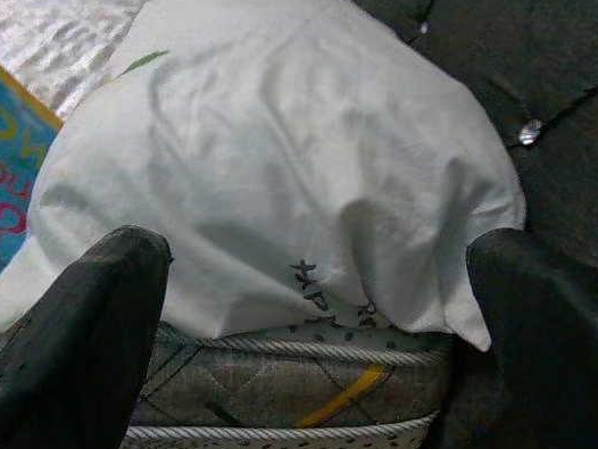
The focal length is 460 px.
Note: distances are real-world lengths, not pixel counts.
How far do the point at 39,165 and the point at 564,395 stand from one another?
14.62 inches

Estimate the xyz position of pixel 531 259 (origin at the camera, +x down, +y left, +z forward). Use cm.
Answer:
(0.6, -4.0, 8.2)

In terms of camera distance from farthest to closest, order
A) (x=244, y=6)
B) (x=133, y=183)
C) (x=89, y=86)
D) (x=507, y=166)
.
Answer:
(x=89, y=86) → (x=244, y=6) → (x=507, y=166) → (x=133, y=183)

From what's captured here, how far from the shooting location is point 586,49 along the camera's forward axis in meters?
0.29

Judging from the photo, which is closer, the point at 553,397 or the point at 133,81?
the point at 553,397

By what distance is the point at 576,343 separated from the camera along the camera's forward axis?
69 millimetres

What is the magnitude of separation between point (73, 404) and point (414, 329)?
0.28 meters

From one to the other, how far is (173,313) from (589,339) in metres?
0.24

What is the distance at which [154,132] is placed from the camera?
27.5 centimetres

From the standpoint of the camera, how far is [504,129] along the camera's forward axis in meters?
0.35

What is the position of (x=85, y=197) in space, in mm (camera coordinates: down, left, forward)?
(-16, 126, 270)

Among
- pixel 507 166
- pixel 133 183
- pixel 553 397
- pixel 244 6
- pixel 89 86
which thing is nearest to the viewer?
pixel 553 397

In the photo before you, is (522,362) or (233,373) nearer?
(522,362)

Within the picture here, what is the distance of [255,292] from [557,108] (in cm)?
23.0

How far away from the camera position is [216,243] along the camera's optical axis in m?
0.28

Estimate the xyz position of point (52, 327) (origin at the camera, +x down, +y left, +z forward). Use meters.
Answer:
(0.013, 0.032, 0.060)

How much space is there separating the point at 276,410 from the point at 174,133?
19.6 centimetres

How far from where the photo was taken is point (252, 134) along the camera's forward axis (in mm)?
277

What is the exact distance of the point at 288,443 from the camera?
1.084 feet

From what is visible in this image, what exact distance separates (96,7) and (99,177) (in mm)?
668

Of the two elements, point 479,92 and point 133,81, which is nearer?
point 133,81

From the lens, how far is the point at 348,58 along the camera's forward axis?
1.078ft

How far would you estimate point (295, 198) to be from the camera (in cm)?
27.2
